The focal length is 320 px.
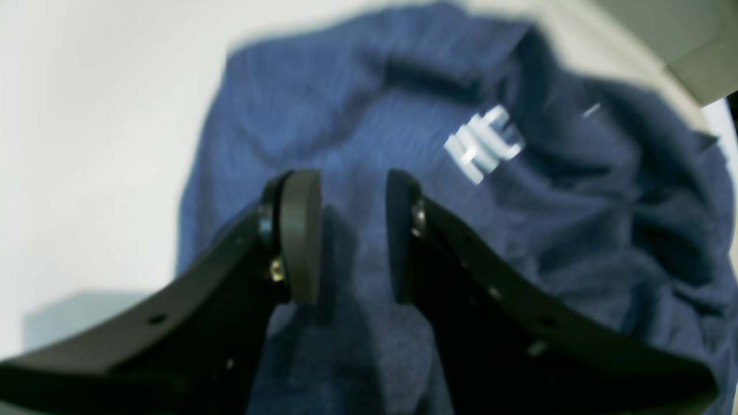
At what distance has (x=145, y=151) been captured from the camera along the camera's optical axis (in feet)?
0.41

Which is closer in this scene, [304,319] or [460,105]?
[304,319]

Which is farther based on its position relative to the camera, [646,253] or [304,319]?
[646,253]

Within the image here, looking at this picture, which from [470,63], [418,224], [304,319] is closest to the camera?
[418,224]

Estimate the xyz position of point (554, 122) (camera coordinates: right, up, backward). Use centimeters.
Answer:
(11.7, 5.4, -19.7)

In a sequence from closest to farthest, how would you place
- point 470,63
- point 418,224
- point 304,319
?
point 418,224 → point 304,319 → point 470,63

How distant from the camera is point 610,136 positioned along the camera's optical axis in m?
0.20

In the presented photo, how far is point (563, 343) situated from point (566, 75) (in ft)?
0.66

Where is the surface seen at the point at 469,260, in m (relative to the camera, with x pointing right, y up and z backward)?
(0.023, -0.012, -0.071)

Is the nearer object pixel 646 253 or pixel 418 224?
pixel 418 224

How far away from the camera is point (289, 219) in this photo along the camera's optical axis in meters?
0.09

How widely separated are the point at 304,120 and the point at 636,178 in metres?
0.22

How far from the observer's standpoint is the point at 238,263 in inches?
2.86

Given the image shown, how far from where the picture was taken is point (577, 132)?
19.6 centimetres

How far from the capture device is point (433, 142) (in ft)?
0.59

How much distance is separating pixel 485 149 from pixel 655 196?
0.12 metres

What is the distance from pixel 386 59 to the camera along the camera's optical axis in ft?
0.52

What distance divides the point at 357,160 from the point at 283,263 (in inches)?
3.28

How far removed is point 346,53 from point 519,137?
126 mm

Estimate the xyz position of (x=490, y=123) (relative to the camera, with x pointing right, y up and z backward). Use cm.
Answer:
(7.7, 5.4, -19.9)

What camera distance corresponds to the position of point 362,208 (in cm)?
15.4

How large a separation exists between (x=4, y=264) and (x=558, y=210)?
25.4 cm

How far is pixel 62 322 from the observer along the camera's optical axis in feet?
0.33
